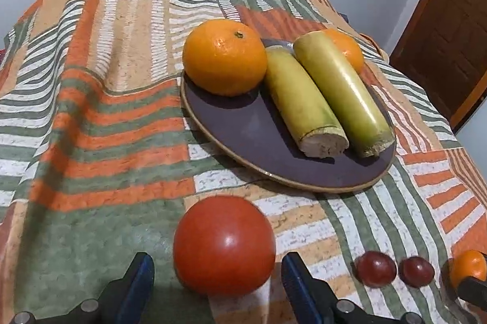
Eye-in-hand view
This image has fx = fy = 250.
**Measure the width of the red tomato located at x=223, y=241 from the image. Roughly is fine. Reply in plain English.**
44 millimetres or so.

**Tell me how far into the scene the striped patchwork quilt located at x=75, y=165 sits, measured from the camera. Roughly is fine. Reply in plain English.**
It's about 148 millimetres away.

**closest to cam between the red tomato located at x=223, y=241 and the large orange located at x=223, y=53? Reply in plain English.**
That's the red tomato.

